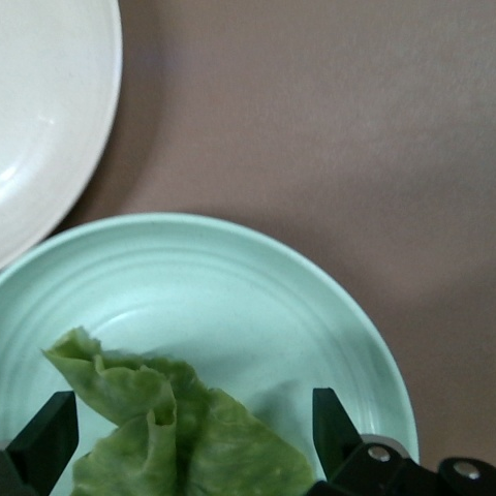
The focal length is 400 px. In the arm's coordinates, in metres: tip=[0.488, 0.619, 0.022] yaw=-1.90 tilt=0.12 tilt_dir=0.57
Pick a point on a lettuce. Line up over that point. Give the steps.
Lettuce: pixel (184, 439)
Where the gripper would land: (196, 395)
Error right in the image ~ -0.005 m
Error up in the image ~ -0.017 m
Image right, in the arm's axes = (cos(yaw), sin(yaw)) = (cos(-1.90), sin(-1.90)) = (-0.323, -0.946)
Image up, in the arm's axes = (-sin(yaw), cos(yaw)) = (0.946, -0.323)
Move = error right * image right + error up * image up = -0.005 * (-0.323, -0.946) + (-0.017) * (0.946, -0.323) = (-0.014, 0.010) m
Goal = tip + move = (0.488, 0.619) + (-0.014, 0.010) = (0.474, 0.629) m
Distance to move = sqrt((-0.014)**2 + 0.010**2) = 0.017 m
Lined up to begin with (within 0.02 m)? 0.017 < 0.02, so yes
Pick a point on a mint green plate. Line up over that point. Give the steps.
Mint green plate: pixel (205, 291)
Where the gripper would land: (196, 395)
Error right in the image ~ 0.004 m
Error up in the image ~ 0.041 m
Image right, in the arm's axes = (cos(yaw), sin(yaw)) = (cos(-1.90), sin(-1.90)) = (-0.323, -0.946)
Image up, in the arm's axes = (-sin(yaw), cos(yaw)) = (0.946, -0.323)
Move = error right * image right + error up * image up = 0.004 * (-0.323, -0.946) + 0.041 * (0.946, -0.323) = (0.037, -0.017) m
Goal = tip + move = (0.488, 0.619) + (0.037, -0.017) = (0.525, 0.602) m
Distance to move = sqrt(0.037**2 + (-0.017)**2) = 0.041 m
Lined up to begin with (within 0.02 m)? 0.041 >= 0.02, so no
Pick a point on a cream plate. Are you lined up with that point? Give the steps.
Cream plate: pixel (5, 87)
Where the gripper would land: (196, 395)
Error right in the image ~ -0.084 m
Error up in the image ~ 0.130 m
Image right, in the arm's axes = (cos(yaw), sin(yaw)) = (cos(-1.90), sin(-1.90)) = (-0.323, -0.946)
Image up, in the arm's axes = (-sin(yaw), cos(yaw)) = (0.946, -0.323)
Move = error right * image right + error up * image up = -0.084 * (-0.323, -0.946) + 0.130 * (0.946, -0.323) = (0.150, 0.037) m
Goal = tip + move = (0.488, 0.619) + (0.150, 0.037) = (0.638, 0.656) m
Distance to move = sqrt(0.150**2 + 0.037**2) = 0.154 m
Lined up (within 0.02 m)? 0.154 >= 0.02, so no
